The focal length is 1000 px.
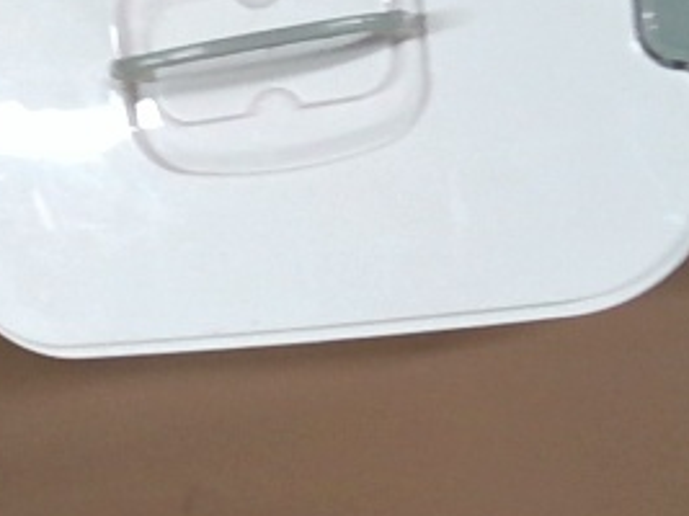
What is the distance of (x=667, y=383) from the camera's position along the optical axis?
21.41 inches

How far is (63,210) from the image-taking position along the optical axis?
1.388 ft

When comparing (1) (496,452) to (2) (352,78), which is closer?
(2) (352,78)

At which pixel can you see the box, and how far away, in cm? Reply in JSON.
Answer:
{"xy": [313, 34], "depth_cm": 36.6}

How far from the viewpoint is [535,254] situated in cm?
39.3

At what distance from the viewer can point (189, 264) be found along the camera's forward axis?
41.7 centimetres

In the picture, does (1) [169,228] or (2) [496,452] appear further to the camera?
(2) [496,452]

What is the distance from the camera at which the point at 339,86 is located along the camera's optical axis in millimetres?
400

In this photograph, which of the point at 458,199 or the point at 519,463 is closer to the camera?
the point at 458,199

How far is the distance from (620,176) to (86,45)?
219mm

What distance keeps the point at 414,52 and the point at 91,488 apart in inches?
14.10

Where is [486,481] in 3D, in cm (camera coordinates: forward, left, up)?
(56.5, -7.8, -12.5)

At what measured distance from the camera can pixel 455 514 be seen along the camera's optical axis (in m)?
0.57

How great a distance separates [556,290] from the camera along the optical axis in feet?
1.29

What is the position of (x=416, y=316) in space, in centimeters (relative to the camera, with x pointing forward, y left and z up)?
(40.3, -2.8, -2.3)

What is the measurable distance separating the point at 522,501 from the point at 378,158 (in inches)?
10.00

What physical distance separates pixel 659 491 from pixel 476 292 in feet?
0.73

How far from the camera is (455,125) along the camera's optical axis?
0.39 m
